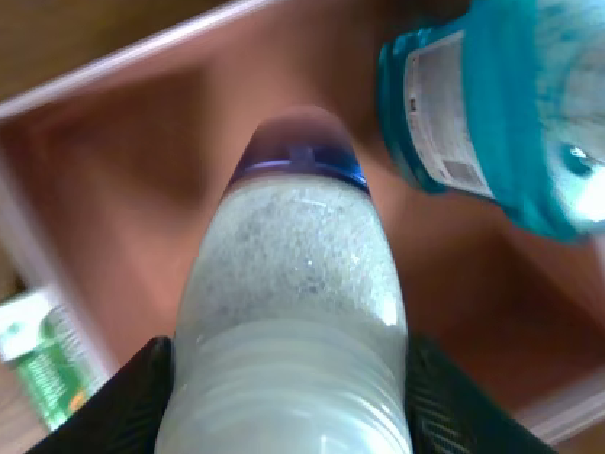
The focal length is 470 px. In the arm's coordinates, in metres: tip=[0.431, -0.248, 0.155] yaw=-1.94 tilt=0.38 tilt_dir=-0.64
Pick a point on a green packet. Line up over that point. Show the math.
Green packet: at (28, 329)
Going straight down, the gripper lands at: (289, 360)
Offset right in the image ~ -0.111 m
Offset up in the image ~ -0.043 m (measured parallel to the ground, though from here the point appears above the landing spot)
Image right, in the arm's axes = (cos(yaw), sin(yaw)) = (cos(-1.94), sin(-1.94)) = (-0.361, -0.933)
Image up, in the arm's axes = (-sin(yaw), cos(yaw)) = (0.933, -0.361)
Move = offset right * image right + offset up * image up = -0.111 * (-0.361, -0.933) + (-0.043) * (0.933, -0.361) = (0.000, 0.119) m
New position = tip + move = (0.431, -0.248) + (0.000, 0.119) = (0.431, -0.129) m
Distance to move = sqrt(0.000**2 + 0.119**2) = 0.119 m
Already lined up (within 0.02 m)? 0.119 >= 0.02, so no
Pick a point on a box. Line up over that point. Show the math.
Box: at (99, 157)
Going straight down, the gripper lands at: (289, 360)
Offset right in the image ~ -0.081 m
Offset up in the image ~ 0.038 m
Image right, in the arm's axes = (cos(yaw), sin(yaw)) = (cos(-1.94), sin(-1.94)) = (-0.361, -0.933)
Image up, in the arm's axes = (-sin(yaw), cos(yaw)) = (0.933, -0.361)
Move = offset right * image right + offset up * image up = -0.081 * (-0.361, -0.933) + 0.038 * (0.933, -0.361) = (0.065, 0.062) m
New position = tip + move = (0.431, -0.248) + (0.065, 0.062) = (0.496, -0.186) m
Distance to move = sqrt(0.065**2 + 0.062**2) = 0.090 m
Already lined up (within 0.02 m)? 0.090 >= 0.02, so no
